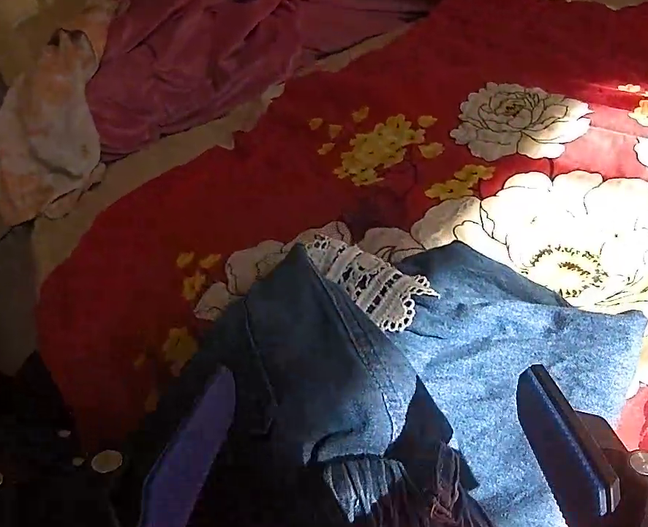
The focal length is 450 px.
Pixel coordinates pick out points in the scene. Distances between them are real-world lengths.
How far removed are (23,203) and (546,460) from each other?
2.556 ft

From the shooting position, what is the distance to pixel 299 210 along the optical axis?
0.336 metres

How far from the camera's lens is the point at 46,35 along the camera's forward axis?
1.634 meters

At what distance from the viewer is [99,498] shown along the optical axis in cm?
6.8

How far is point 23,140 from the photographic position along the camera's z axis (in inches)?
24.36

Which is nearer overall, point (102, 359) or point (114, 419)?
point (114, 419)

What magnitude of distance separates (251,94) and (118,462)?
23.11 inches

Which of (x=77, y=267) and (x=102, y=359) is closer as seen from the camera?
(x=102, y=359)

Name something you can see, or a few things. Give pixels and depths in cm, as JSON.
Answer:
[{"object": "pants", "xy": [351, 387], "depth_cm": 15.2}]

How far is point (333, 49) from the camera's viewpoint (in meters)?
0.664

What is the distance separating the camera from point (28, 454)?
171mm

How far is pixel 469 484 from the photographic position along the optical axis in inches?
5.53

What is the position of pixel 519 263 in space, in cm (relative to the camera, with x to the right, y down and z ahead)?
(10.4, 0.0, 22.4)

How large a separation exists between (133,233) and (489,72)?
1.232 ft

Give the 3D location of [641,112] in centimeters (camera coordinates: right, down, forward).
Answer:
(24.1, -11.7, 26.9)

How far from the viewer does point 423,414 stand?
0.479ft

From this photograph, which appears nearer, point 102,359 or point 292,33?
point 102,359

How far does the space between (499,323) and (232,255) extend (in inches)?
7.86
